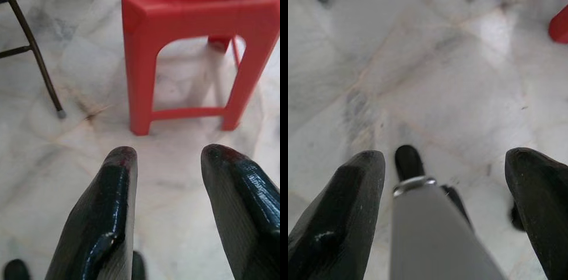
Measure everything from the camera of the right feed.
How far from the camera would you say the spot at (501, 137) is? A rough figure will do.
67 cm
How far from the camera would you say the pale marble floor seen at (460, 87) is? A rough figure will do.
66 cm
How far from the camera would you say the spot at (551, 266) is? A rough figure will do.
7 cm
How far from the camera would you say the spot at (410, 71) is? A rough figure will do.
65 cm
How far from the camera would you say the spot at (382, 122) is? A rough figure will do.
64 cm
